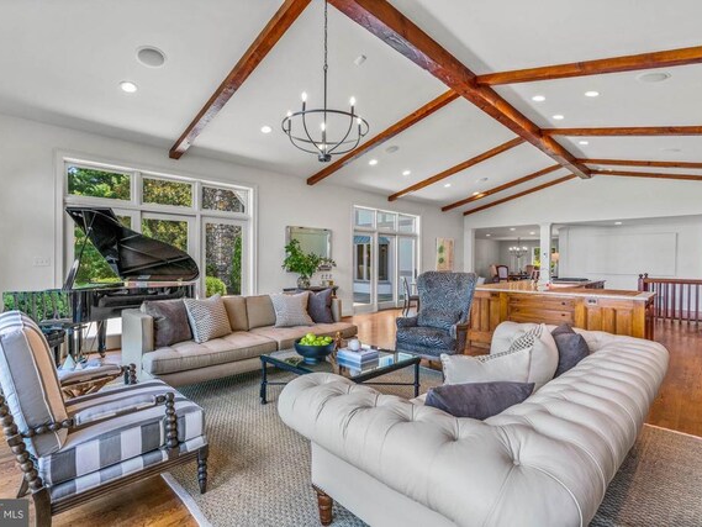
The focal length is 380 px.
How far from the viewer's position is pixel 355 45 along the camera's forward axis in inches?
161

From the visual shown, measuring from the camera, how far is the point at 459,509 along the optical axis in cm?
103

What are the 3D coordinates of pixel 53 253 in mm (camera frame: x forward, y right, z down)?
(4739, -3768, -125)

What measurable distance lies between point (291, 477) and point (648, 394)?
6.15ft

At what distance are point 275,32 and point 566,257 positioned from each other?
11.5 metres

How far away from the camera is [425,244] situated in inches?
426

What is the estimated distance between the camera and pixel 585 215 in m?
9.99

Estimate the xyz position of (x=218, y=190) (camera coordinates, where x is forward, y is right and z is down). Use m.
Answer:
(6.53, -2.28, -1.25)

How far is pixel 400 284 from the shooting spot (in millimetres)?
10262

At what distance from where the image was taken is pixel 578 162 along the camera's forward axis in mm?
8472

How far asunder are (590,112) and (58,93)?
6804 mm

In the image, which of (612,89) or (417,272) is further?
(417,272)

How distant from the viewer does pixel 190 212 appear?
609 cm

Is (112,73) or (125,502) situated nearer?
(125,502)

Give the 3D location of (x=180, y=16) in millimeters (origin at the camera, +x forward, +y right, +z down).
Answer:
(3325, -1498, -2167)

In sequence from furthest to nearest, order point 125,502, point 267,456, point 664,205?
point 664,205
point 267,456
point 125,502

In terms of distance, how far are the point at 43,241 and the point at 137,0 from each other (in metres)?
3.22

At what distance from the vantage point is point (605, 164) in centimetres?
844

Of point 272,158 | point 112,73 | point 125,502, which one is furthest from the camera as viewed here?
point 272,158

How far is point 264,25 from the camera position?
3599mm

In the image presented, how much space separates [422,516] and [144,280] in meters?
4.36

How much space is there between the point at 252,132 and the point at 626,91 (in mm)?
4805

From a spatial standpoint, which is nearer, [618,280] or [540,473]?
[540,473]
